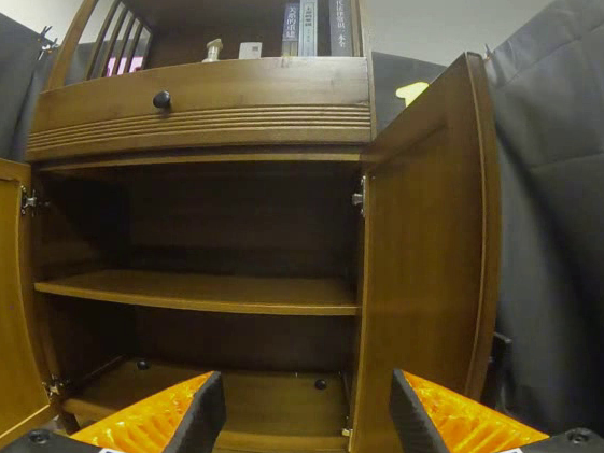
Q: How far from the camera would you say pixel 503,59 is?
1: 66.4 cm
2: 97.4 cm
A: 2: 97.4 cm
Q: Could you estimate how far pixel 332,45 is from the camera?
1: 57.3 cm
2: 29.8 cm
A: 1: 57.3 cm
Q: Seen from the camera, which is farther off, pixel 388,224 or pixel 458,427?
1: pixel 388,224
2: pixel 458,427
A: 1: pixel 388,224
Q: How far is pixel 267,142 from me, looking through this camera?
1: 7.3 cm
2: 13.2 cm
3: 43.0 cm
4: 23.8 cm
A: 3: 43.0 cm
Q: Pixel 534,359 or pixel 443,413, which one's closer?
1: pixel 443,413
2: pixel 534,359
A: 1: pixel 443,413
